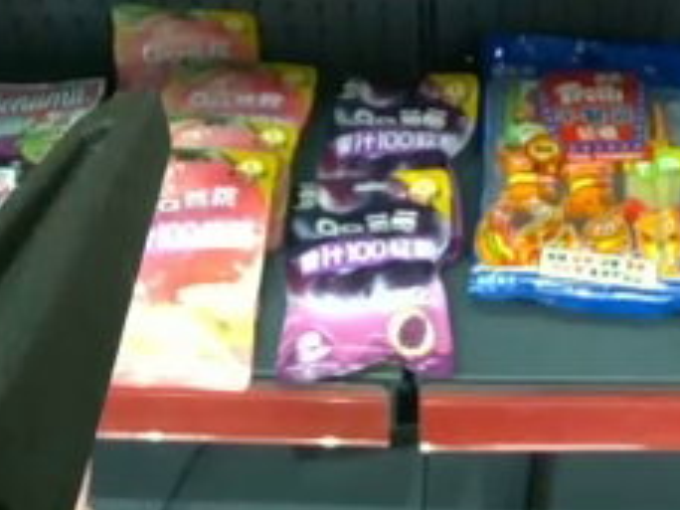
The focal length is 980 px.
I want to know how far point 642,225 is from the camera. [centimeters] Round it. 63 cm
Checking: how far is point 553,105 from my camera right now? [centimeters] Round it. 69 cm
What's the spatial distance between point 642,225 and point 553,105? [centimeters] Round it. 12 cm
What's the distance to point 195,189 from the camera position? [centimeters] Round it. 67 cm
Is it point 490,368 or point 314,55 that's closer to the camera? point 490,368
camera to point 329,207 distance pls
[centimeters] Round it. 68 cm
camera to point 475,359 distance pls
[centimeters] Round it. 61 cm
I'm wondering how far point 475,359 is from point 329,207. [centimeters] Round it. 15 cm
